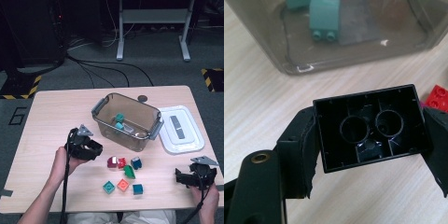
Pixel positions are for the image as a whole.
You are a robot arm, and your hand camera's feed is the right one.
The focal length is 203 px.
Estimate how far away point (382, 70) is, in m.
0.229
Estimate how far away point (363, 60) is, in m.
0.231
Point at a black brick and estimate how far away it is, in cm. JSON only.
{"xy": [370, 128], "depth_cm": 10.0}
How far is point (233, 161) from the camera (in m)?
0.187
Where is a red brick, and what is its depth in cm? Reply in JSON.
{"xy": [444, 100], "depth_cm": 19.4}
